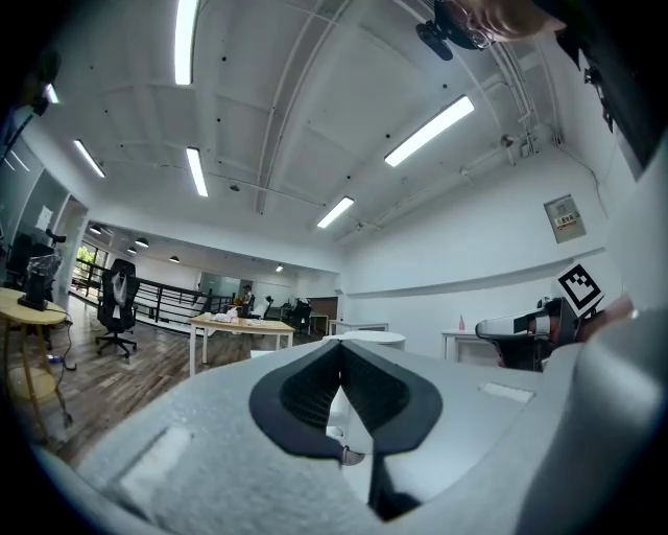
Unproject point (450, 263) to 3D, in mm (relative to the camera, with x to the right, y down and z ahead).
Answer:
(1813, 2, 2167)

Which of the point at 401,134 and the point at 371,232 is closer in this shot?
the point at 401,134

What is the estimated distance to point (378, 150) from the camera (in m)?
2.047

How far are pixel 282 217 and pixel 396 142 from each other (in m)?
3.316

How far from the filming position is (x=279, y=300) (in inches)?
214.36

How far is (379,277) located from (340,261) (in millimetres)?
1593

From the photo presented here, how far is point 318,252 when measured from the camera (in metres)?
4.515

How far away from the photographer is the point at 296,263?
13.546 ft

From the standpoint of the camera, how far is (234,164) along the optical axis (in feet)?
7.982

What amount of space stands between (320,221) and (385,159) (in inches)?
70.22

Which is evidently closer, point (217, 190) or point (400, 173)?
point (400, 173)

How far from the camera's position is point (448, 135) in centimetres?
148.9

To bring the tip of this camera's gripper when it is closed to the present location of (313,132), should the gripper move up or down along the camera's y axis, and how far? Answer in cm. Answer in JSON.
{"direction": "up", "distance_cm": 194.6}

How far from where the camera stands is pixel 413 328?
2.576m

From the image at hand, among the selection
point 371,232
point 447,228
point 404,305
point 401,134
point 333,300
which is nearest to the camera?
point 401,134

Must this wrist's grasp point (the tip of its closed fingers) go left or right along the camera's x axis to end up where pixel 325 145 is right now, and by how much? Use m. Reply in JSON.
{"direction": "left", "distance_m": 0.164}

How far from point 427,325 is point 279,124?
153.35 inches

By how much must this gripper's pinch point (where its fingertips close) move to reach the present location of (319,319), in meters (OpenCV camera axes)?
(-0.572, 1.984, 5.470)

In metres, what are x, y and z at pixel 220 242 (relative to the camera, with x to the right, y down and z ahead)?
(-2.741, -0.498, 3.280)

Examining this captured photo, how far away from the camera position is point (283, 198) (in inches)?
131.57

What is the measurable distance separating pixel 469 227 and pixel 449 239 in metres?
0.374

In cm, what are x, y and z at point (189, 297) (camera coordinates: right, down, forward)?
(-427.4, 98.6, 359.9)

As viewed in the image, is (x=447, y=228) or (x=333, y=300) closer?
(x=447, y=228)

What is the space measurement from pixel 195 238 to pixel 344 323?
3886mm

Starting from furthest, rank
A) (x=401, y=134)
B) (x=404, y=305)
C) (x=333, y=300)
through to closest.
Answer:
(x=333, y=300) > (x=404, y=305) > (x=401, y=134)

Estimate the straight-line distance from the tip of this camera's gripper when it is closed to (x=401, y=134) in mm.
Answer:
2584

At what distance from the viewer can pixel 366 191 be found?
9.469ft
